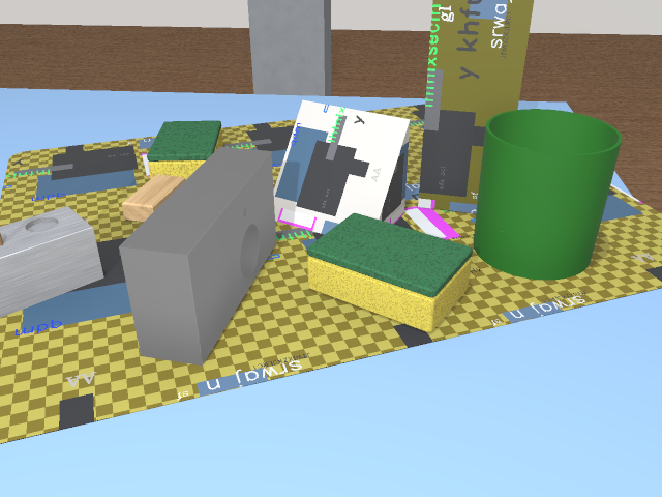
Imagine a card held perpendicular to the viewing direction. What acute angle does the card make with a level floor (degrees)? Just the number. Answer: 59
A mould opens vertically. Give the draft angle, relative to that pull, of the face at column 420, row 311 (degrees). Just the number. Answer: 0
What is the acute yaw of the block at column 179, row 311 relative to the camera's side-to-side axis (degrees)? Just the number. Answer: 77
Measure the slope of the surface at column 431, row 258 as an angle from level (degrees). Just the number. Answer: 0
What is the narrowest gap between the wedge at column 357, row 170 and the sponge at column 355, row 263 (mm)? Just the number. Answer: 11
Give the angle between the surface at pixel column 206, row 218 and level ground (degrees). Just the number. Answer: 0
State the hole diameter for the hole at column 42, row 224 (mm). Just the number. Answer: 20
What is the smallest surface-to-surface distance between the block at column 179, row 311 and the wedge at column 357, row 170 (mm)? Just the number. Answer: 28
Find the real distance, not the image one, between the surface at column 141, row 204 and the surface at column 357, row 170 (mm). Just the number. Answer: 167
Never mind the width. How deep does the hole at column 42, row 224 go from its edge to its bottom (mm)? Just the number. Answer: 4
